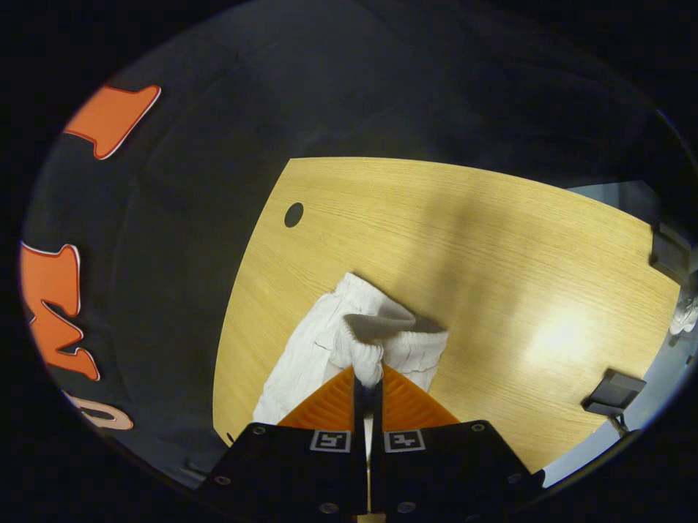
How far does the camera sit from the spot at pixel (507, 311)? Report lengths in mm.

Roughly 181 millimetres.

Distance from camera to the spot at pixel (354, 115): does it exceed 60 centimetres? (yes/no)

No

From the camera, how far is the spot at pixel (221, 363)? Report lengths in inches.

18.3 inches, roughly.

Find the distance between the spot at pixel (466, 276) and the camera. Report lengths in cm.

Its depth is about 21.5 centimetres.

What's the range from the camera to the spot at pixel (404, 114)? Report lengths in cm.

41.2 centimetres, roughly.

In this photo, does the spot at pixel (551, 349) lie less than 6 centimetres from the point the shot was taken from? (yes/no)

No

